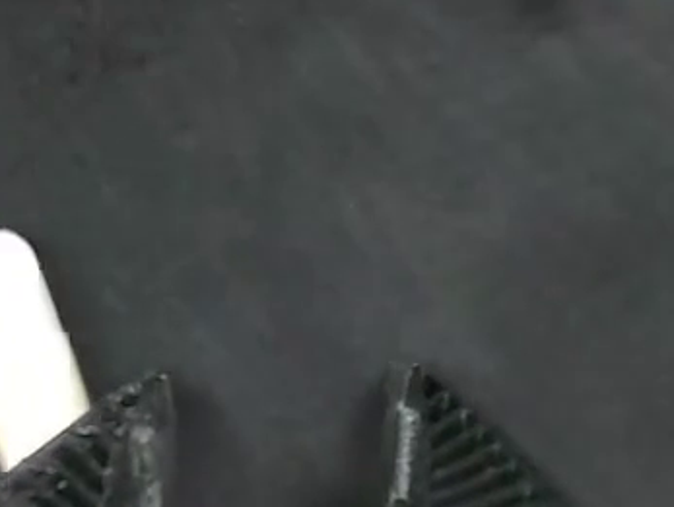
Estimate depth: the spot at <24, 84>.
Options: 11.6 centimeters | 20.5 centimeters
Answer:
11.6 centimeters
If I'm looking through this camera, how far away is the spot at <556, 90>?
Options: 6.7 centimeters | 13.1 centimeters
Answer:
13.1 centimeters
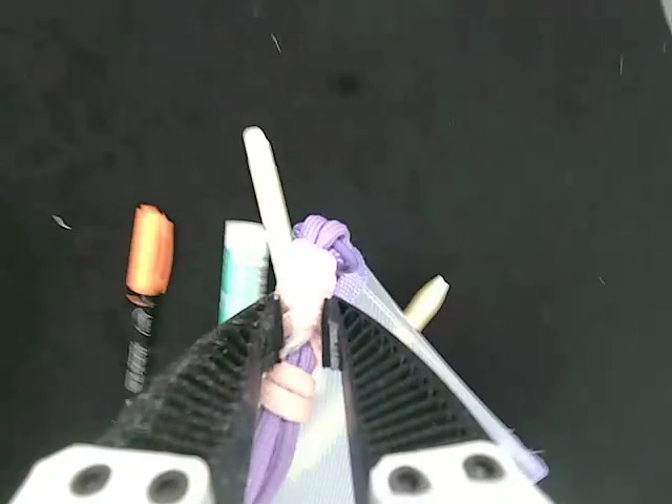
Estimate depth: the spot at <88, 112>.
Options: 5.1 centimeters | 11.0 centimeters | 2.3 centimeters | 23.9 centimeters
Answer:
23.9 centimeters
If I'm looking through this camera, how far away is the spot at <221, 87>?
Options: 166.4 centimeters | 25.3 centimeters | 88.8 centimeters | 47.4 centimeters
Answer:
25.3 centimeters
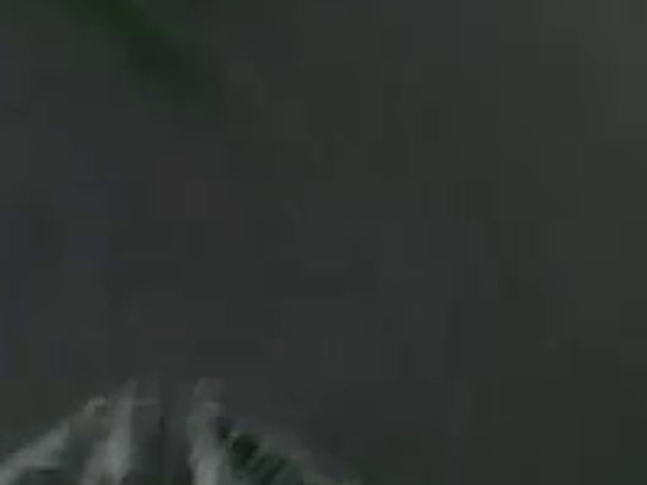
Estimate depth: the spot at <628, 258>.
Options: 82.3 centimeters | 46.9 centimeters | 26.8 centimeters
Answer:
26.8 centimeters
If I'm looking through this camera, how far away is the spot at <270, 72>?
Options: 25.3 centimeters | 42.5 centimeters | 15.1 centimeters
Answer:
25.3 centimeters
